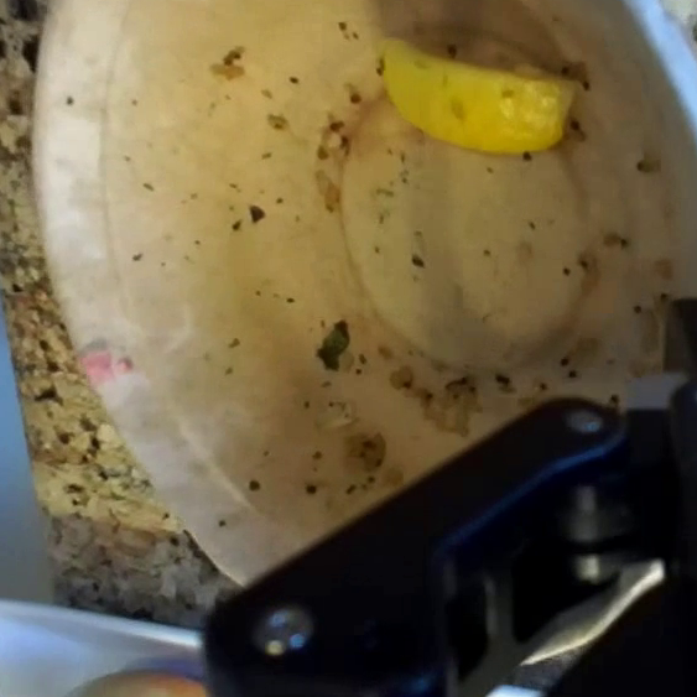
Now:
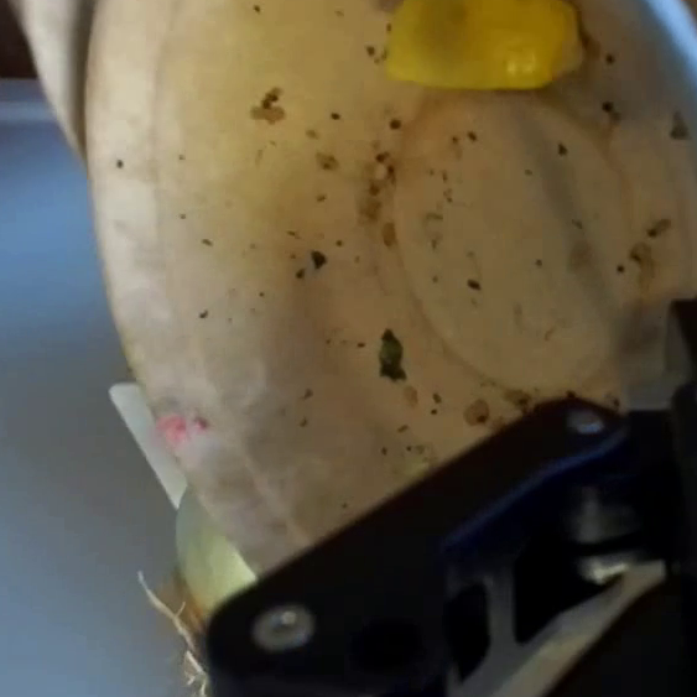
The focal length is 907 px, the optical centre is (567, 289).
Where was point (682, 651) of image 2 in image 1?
on the gripper
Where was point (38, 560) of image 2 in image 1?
out of view
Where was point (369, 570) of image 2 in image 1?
on the gripper
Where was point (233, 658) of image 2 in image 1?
on the gripper
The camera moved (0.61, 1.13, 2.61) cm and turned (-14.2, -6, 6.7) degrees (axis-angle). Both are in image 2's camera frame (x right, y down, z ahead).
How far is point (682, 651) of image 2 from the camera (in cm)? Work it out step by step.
Same point in image 1: it moves with the camera, so can't triangulate
Estimated depth ~ 8.4 cm
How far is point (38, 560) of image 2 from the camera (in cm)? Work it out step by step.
Same point in image 1: out of view, so can't triangulate
Estimated depth ~ 63.3 cm
